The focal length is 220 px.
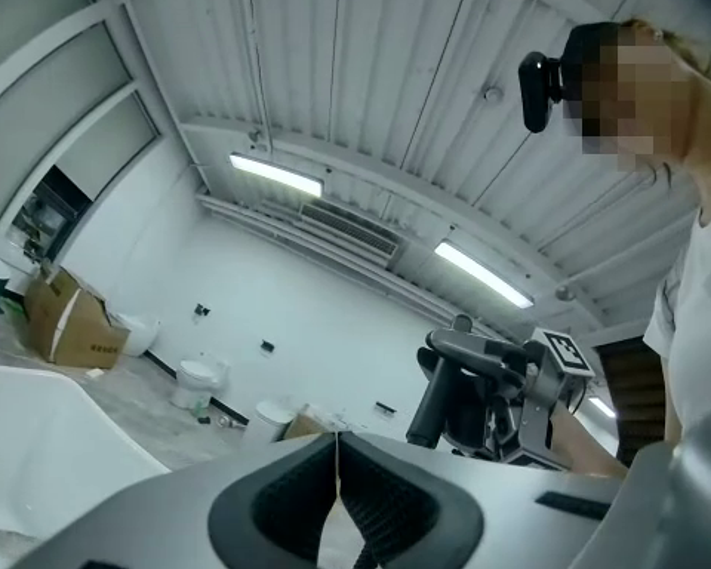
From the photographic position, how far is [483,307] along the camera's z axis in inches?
118.31

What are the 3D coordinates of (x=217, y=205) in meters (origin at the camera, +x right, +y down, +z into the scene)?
(-2.051, -1.267, 2.999)

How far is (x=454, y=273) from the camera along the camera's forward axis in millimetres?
2775

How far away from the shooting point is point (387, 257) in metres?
2.757

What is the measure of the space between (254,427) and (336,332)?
1.570 meters

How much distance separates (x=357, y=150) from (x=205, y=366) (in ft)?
9.050

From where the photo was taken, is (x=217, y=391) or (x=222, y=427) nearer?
(x=222, y=427)

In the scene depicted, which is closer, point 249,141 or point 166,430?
point 166,430

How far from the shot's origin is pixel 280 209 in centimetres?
309.7

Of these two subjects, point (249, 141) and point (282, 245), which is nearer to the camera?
point (249, 141)

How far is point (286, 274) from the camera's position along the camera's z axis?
3.108 m

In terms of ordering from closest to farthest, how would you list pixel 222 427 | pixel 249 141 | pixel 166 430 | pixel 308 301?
pixel 166 430
pixel 222 427
pixel 249 141
pixel 308 301

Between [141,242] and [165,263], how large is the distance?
0.594 metres

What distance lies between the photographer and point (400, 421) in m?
2.578

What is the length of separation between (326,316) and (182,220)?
269.8cm

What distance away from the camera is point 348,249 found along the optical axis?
9.485 feet

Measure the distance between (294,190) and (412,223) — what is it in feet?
5.018

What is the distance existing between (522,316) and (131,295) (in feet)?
18.006

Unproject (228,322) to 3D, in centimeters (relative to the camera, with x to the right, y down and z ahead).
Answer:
(-171.6, 47.7, 271.7)

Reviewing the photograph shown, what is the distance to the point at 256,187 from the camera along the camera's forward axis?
295.4 centimetres

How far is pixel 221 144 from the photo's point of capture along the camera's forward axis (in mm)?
2371

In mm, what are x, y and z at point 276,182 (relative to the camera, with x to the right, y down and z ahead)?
(-1003, -1352, 2749)

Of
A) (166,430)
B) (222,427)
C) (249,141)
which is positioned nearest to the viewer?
(166,430)
